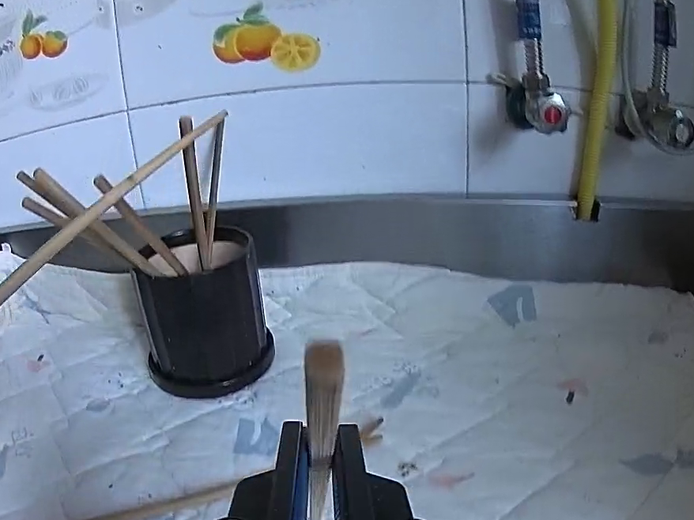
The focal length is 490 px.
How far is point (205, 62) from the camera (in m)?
0.41
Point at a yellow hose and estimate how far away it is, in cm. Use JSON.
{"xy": [609, 44], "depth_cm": 32.8}
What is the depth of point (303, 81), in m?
0.41
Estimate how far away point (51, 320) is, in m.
0.51
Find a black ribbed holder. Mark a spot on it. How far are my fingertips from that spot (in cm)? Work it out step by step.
Where the fingertips would meet: at (319, 441), depth ≈ 12.9 cm
Black ribbed holder: at (209, 337), depth ≈ 36.8 cm
Forward = object depth - fingertip depth = 36.8 - 12.9 = 23.9 cm
Right of the fingertips ≈ -8.2 cm
Down from the fingertips ≈ -1.4 cm
Total distance = √(forward² + right² + down²) = √(23.9² + (-8.2)² + (-1.4)²) = 25.3 cm
